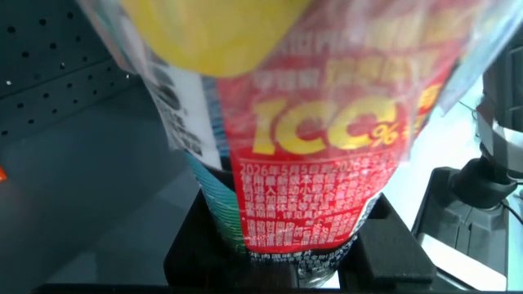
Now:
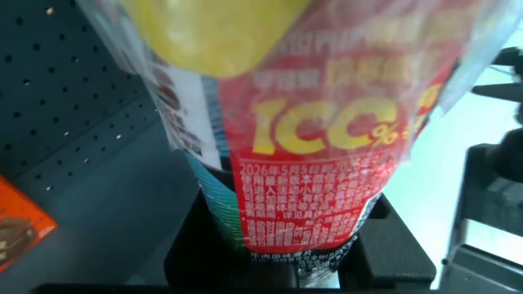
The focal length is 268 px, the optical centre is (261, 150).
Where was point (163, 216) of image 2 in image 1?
[133, 187]
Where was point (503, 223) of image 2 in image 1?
[454, 240]
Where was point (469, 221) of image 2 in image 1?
[424, 236]
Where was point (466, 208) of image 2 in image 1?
[423, 224]
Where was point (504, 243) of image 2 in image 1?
[452, 259]
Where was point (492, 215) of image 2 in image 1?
[445, 232]
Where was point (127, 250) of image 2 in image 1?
[88, 217]
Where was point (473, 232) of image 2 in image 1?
[428, 245]
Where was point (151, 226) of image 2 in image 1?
[119, 195]
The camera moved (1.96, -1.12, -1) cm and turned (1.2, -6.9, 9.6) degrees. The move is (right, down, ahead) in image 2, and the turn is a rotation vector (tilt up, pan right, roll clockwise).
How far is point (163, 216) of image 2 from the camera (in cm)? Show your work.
Same point in image 1: (133, 187)
Lens distortion: small
With the camera's turn undone = (133, 187) rotated by (-1.2, 6.9, -9.6) degrees = (178, 208)
Disparity in x = 178 − 163 = 15 px
Pixels from centre = 178 − 261 = -83 px
Depth = (focal length × move right − pixels from centre × move ahead) ÷ disparity = (268 × 1.96 − (-83) × (-1)) ÷ 15 = (525.28 − 83) ÷ 15 = 442.28 ÷ 15 = 29.5 cm
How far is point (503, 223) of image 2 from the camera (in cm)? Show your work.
Same point in image 1: (454, 240)
Lens distortion: small
With the camera's turn undone = (454, 240) rotated by (-1.2, 6.9, -9.6) degrees = (524, 216)
Disparity in x = 524 − 503 = 21 px
Pixels from centre = 524 − 261 = 263 px
Depth = (focal length × move right − pixels from centre × move ahead) ÷ disparity = (268 × 1.96 − 263 × (-1)) ÷ 21 = (525.28 − (-263)) ÷ 21 = 788.28 ÷ 21 = 37.5 cm
